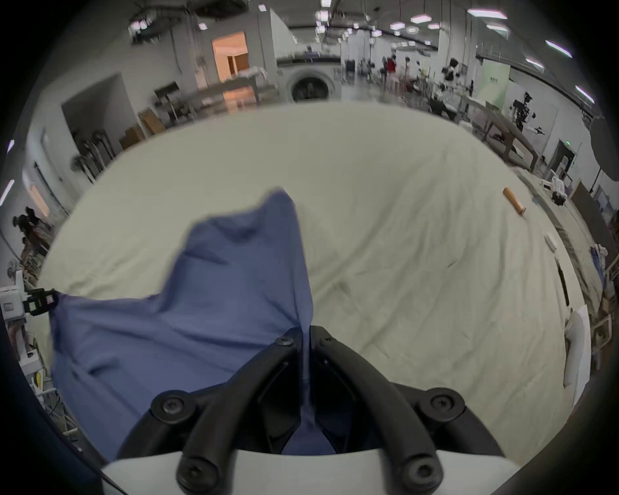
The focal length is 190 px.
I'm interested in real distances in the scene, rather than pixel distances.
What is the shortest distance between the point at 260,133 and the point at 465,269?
1.699 ft

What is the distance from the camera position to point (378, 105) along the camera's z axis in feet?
2.003

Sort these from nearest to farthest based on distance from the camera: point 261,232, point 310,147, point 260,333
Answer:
1. point 260,333
2. point 261,232
3. point 310,147

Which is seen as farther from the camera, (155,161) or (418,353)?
(155,161)

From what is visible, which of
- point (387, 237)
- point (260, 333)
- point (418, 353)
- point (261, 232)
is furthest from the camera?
point (261, 232)

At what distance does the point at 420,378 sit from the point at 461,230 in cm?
20.0

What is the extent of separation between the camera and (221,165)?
331mm

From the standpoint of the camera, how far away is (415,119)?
20.21 inches

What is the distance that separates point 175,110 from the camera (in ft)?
11.336

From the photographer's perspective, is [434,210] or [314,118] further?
[314,118]

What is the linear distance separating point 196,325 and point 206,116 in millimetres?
5607

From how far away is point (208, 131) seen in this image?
503 mm

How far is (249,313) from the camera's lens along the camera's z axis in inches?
7.49

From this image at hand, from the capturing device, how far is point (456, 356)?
0.121 meters

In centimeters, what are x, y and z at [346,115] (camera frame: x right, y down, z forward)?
(11.5, -41.9, 48.6)

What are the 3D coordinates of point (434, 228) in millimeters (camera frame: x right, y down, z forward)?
(163, -26, 209)

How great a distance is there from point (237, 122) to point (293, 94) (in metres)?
1.363

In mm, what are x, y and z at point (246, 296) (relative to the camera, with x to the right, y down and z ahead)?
(-73, 56, 201)

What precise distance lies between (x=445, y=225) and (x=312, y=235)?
0.183 meters

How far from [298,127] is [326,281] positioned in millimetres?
424

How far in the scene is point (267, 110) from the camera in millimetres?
581

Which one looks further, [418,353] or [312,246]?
[312,246]

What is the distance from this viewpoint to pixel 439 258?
0.183 meters
